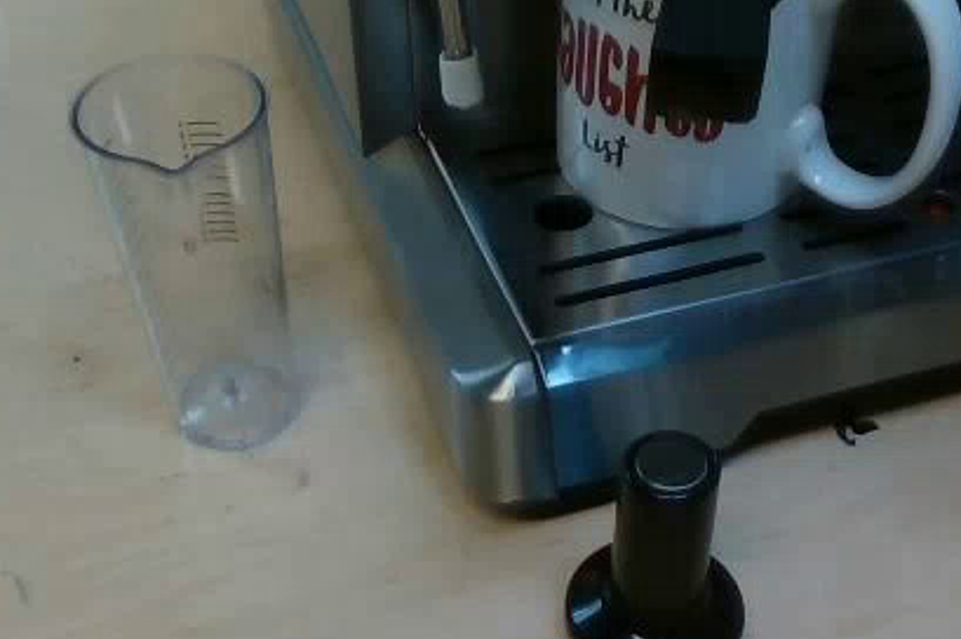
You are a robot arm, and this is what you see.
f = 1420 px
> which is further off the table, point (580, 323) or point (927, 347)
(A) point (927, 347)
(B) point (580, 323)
(B) point (580, 323)
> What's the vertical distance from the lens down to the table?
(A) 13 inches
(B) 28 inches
(A) 13 inches
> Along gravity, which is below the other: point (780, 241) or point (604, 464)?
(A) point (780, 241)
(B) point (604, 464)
(B) point (604, 464)
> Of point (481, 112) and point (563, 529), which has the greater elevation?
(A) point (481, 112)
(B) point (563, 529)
(A) point (481, 112)
